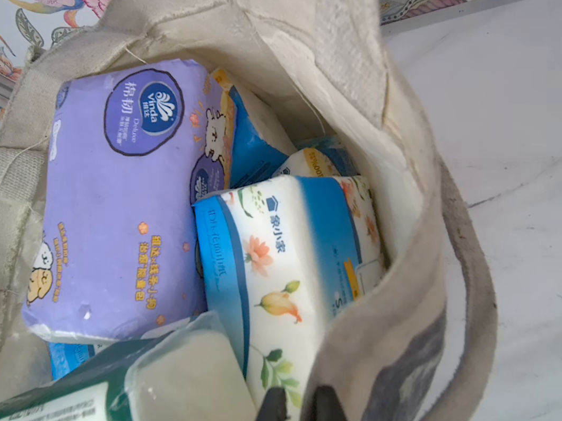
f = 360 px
Relative to the lilac pack located at (144, 123), is a leftward gripper move in the camera view a move away from or toward it?
(a) away from
(b) toward
=> b
Scanning the gripper left-to-right across the camera view, does it line up with the lilac pack located at (144, 123) before or after crossing where it is now?
(a) after
(b) before
=> b
